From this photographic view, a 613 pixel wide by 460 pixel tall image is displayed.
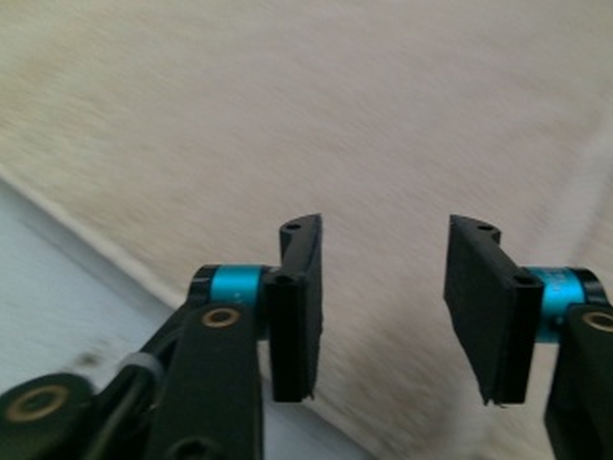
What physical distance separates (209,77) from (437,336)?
0.168 m

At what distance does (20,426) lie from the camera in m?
0.052

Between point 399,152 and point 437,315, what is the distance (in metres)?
0.077

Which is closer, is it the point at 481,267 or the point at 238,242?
the point at 481,267

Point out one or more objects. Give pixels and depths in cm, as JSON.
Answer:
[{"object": "towel", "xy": [418, 115], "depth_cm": 19.3}]

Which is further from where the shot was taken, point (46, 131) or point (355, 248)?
point (46, 131)

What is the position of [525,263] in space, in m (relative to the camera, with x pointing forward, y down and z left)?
(0.145, 0.012, -0.080)

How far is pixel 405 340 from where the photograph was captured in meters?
0.133

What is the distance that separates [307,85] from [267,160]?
0.176ft

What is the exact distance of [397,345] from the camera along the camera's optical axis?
0.132 metres

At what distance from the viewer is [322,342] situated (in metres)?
0.135

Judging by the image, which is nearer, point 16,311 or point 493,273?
point 493,273

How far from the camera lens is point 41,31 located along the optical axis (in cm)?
24.9

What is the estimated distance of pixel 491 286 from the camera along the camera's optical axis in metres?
0.076

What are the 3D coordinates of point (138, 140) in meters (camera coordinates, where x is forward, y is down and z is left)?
(0.193, -0.040, 0.074)

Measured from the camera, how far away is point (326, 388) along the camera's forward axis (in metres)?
0.126

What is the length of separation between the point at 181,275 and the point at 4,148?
0.362 feet

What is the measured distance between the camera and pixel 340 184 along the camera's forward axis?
6.74 inches
